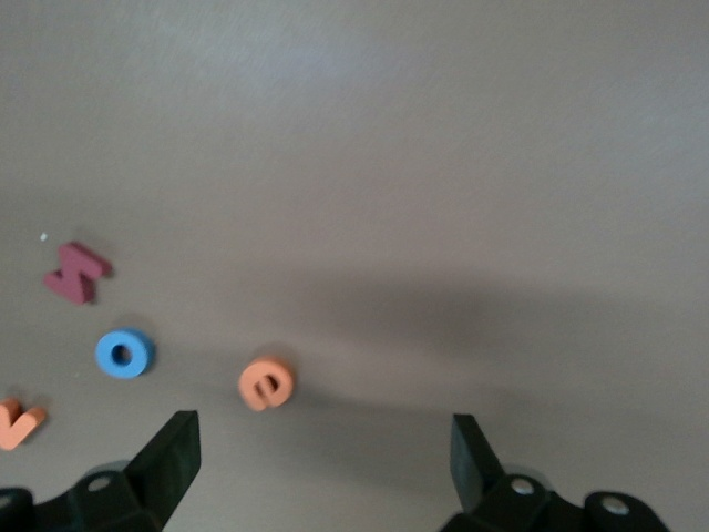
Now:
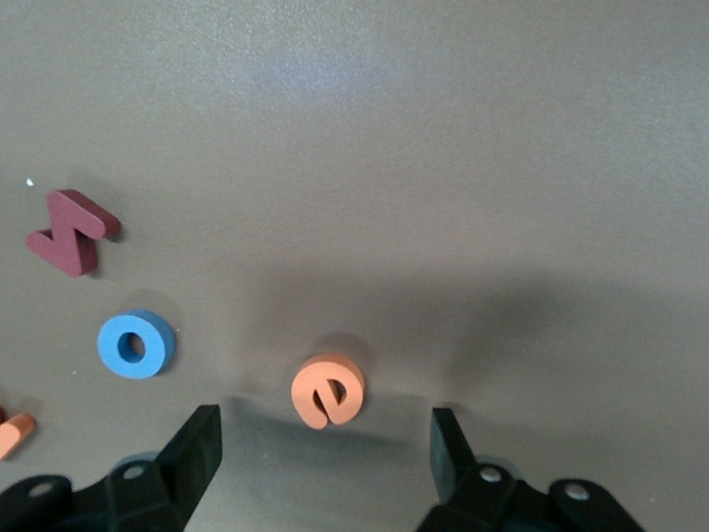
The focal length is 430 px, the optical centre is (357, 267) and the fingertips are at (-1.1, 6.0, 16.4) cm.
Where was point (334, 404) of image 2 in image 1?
[270, 392]
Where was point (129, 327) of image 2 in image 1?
[119, 341]
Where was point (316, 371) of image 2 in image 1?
[257, 369]
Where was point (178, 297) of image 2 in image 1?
[158, 315]
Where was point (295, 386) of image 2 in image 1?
[241, 380]
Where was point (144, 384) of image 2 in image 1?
[131, 382]
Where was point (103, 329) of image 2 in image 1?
[99, 343]
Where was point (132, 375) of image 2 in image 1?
[121, 375]
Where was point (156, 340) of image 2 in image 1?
[140, 350]
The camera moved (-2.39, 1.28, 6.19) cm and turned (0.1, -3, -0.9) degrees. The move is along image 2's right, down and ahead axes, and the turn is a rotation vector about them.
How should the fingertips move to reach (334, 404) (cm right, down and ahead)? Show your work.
Same point in image 1: (270, 392)
Lens distortion: small
Without the rotation = (270, 392) rotated by (-0.1, 3, 0.9) degrees = (291, 390)
Shift in x = 291 - 334 = -43 px
Pixels from centre = 291 - 357 = -66 px
Depth = (focal length * move right - pixels from centre * move ahead) / shift = (430 * (-2.39) - (-66) * 6.19) / (-43) = (-1027.7 - (-408.54)) / (-43) = -619.16 / (-43) = 14.4 cm
Right of the camera = (x - centre x) * depth / focal length = (334 - 357) * 14.4 / 430 = -0.8 cm
Down from the camera = (y - centre y) * depth / focal length = (404 - 267) * 14.4 / 430 = 4.6 cm
From the fingertips = (right, down, depth) - fingertips = (-0.8, 4.6, 14.4) - (-1.1, 6.0, 16.4) = (0.3, -1.4, -2.0) cm
Between the fingers? maybe
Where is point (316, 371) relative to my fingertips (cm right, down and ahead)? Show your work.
Same point in image 1: (257, 369)
Lens distortion: small
Without the rotation = (257, 369) rotated by (-0.1, 3, 0.9) degrees = (279, 367)
Shift in x = 279 - 316 = -37 px
Pixels from centre = 279 - 357 = -78 px
Depth = (focal length * move right - pixels from centre * move ahead) / shift = (430 * (-2.39) - (-78) * 6.19) / (-37) = (-1027.7 - (-482.82)) / (-37) = -544.88 / (-37) = 14.7 cm
Right of the camera = (x - centre x) * depth / focal length = (316 - 357) * 14.7 / 430 = -1.4 cm
Down from the camera = (y - centre y) * depth / focal length = (371 - 267) * 14.7 / 430 = 3.6 cm
From the fingertips = (right, down, depth) - fingertips = (-1.4, 3.6, 14.7) - (-1.1, 6.0, 16.4) = (-0.3, -2.4, -1.7) cm
Between the fingers? no
